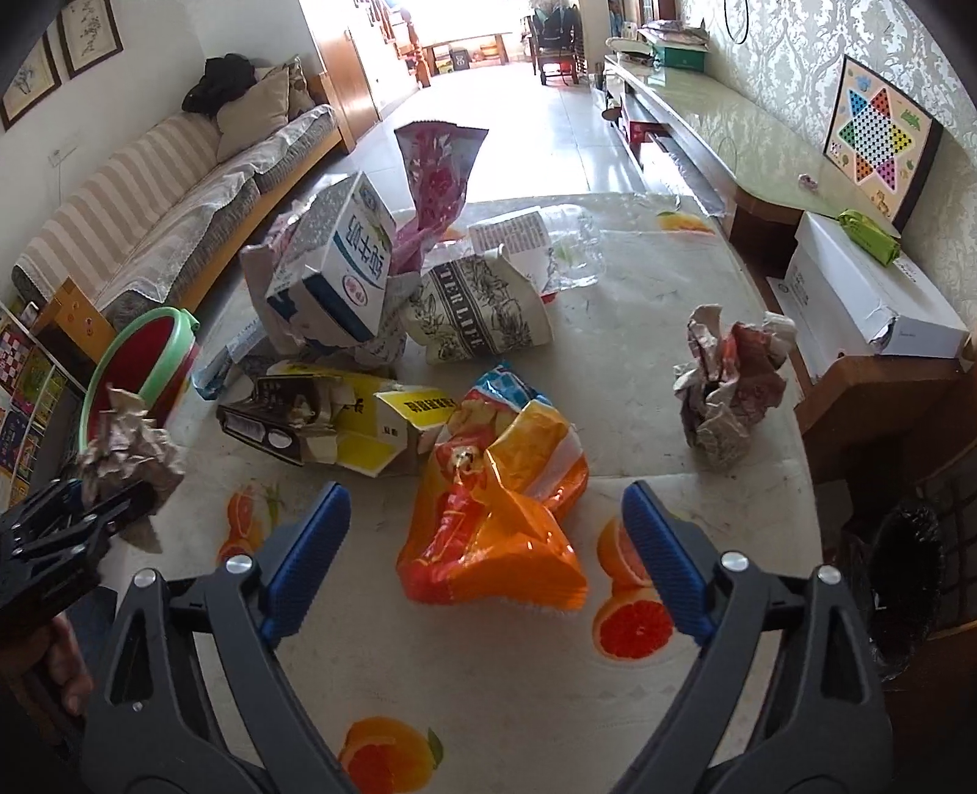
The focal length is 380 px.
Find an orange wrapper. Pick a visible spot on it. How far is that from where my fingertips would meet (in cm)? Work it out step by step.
Where the fingertips would meet: pixel (489, 486), depth ≈ 12.9 cm
Orange wrapper: pixel (507, 469), depth ≈ 13.9 cm
Forward = object depth − fingertip depth = 13.9 − 12.9 = 1.0 cm
Right of the fingertips ≈ 0.7 cm
Down from the fingertips ≈ -0.4 cm
Distance = √(forward² + right² + down²) = √(1.0² + 0.7² + (-0.4)²) = 1.3 cm
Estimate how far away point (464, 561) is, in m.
0.11
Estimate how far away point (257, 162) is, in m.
1.17
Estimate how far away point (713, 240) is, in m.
0.28
